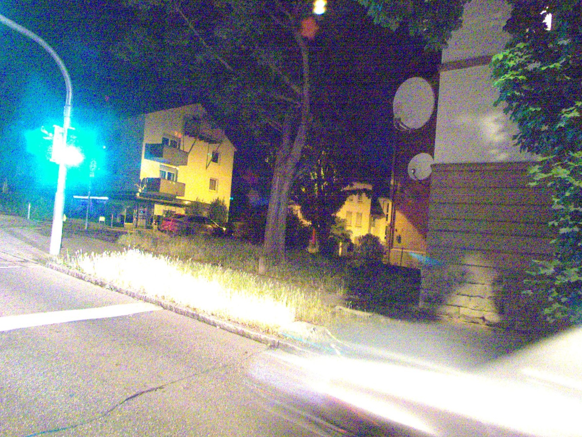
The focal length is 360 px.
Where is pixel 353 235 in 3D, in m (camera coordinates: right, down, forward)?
(7.25, 1.88, 41.61)

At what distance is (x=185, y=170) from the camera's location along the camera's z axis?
33370mm

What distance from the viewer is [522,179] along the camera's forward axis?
6452mm

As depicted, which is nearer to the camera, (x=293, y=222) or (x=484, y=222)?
(x=484, y=222)

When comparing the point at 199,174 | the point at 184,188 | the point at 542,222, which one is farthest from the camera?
the point at 199,174

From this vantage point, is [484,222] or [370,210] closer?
[484,222]

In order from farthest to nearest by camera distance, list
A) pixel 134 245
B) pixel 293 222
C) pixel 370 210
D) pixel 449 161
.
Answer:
pixel 370 210
pixel 293 222
pixel 134 245
pixel 449 161

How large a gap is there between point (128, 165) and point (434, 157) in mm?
28651

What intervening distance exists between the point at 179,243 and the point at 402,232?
545 inches

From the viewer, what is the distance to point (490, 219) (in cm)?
665

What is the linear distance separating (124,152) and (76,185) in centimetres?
758

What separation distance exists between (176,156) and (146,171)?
2.70 metres

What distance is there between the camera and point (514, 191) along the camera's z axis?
6496 millimetres

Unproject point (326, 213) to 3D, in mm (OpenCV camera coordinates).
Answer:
(2150, -299, 21838)

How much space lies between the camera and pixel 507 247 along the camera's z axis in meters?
6.47

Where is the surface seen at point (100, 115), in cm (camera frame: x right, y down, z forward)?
(-1811, -937, 3493)

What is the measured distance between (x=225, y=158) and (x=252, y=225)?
60.5ft

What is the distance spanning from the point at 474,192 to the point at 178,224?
59.2 feet

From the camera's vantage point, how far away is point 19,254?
900 centimetres

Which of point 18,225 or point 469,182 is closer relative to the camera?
point 469,182

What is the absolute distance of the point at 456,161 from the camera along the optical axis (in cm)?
712

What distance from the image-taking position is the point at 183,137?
3313cm

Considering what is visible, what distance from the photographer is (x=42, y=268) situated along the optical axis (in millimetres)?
7829
